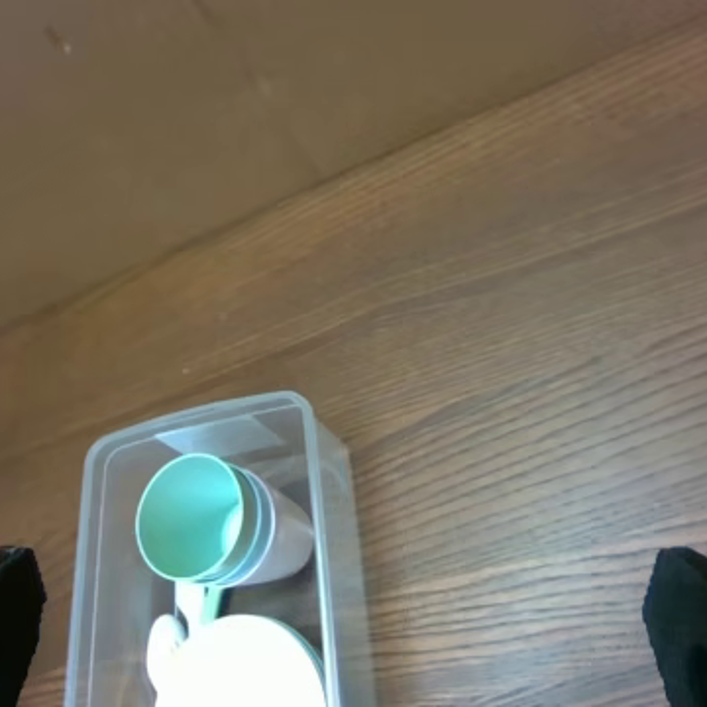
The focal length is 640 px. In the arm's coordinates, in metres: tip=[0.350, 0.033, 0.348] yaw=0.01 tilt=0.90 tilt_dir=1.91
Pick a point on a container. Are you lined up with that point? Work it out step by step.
Container: pixel (258, 431)
Spot straight below the gripper: (550, 618)
Error right in the image ≈ -0.186 m
Error up in the image ≈ 0.127 m
Image right, in the arm's axes = (cos(yaw), sin(yaw)) = (cos(0.01), sin(0.01)) = (1.000, 0.010)
Image up, in the arm's axes = (-sin(yaw), cos(yaw)) = (-0.010, 1.000)
Move = error right × image right + error up × image up = -0.186 × (1.000, 0.010) + 0.127 × (-0.010, 1.000) = (-0.187, 0.125) m
New position = tip + move = (0.350, 0.033) + (-0.187, 0.125) = (0.163, 0.158) m
Distance to move = √((-0.187)² + 0.125²) = 0.225 m
Lined up (within 0.02 m)? 0.225 ≥ 0.02, so no
